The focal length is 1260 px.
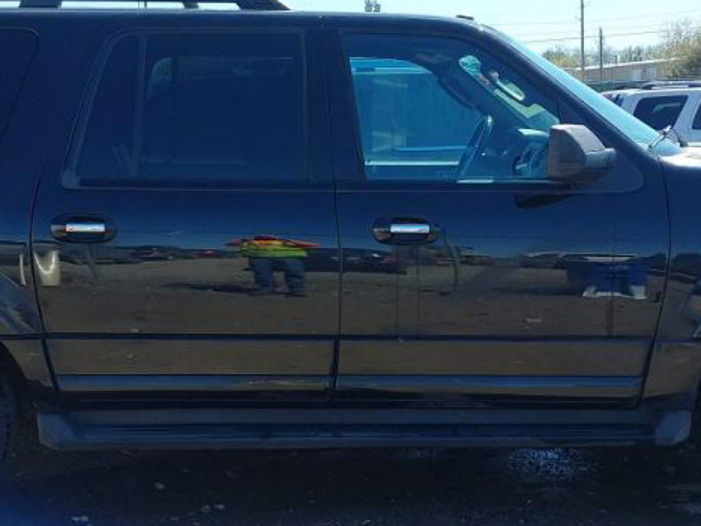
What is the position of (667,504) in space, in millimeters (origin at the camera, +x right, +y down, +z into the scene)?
(1344, 1030, 5464)

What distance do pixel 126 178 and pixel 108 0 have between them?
78cm

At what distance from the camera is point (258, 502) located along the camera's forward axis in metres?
5.42

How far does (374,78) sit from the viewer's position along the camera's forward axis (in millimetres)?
5143

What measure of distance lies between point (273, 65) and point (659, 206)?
160 centimetres

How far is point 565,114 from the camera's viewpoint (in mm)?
5147

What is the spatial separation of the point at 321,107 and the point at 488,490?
6.11 feet

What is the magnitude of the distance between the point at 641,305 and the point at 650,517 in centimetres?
94

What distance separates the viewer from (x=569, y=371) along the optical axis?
16.5 feet

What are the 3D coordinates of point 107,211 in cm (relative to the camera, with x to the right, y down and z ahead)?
(-94, -20, 485)

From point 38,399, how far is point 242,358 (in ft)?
2.81

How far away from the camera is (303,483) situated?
225 inches

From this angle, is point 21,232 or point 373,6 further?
point 373,6

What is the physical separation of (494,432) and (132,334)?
1.48 metres

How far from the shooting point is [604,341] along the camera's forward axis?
4997 millimetres

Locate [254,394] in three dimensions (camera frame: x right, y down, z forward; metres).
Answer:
(-0.39, 0.53, 5.03)

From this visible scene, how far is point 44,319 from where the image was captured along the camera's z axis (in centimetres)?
486

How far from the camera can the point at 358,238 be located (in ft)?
16.0

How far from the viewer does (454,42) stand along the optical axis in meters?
5.15

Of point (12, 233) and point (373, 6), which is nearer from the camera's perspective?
point (12, 233)
